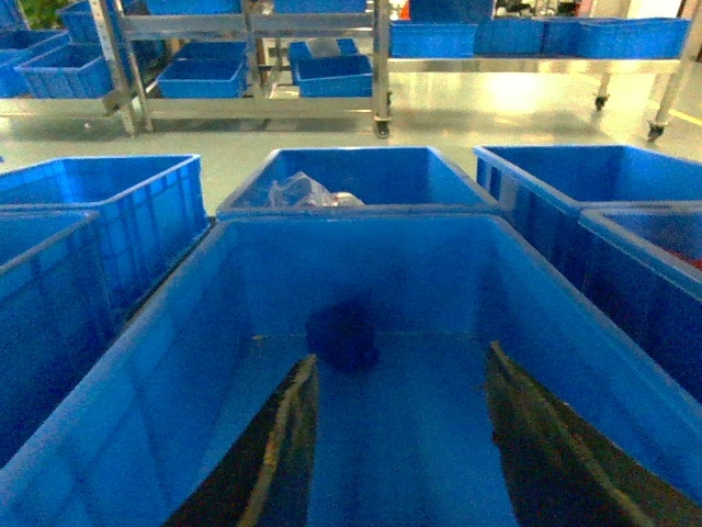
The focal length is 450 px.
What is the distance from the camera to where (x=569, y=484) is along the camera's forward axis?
69 mm

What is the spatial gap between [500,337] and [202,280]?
0.31 meters

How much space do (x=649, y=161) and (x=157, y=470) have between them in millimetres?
991

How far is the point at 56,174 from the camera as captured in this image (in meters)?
0.93

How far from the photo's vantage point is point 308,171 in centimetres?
97.0

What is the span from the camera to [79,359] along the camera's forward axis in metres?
0.50

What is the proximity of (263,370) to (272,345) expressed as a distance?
46 mm

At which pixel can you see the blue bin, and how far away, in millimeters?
(166, 363), 322 millimeters

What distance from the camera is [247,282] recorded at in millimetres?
543

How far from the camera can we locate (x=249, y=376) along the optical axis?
1.657 feet

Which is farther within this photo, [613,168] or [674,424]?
[613,168]

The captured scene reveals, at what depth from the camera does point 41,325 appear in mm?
443

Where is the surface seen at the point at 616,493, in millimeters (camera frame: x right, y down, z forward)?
(35, 31, 60)

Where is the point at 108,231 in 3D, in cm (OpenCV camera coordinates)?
(-34.4, -5.7, 59.9)

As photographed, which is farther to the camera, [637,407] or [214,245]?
[214,245]

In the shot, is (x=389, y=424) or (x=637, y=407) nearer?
(x=637, y=407)

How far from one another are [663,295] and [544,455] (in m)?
0.40

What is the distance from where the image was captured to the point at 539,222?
0.66 m
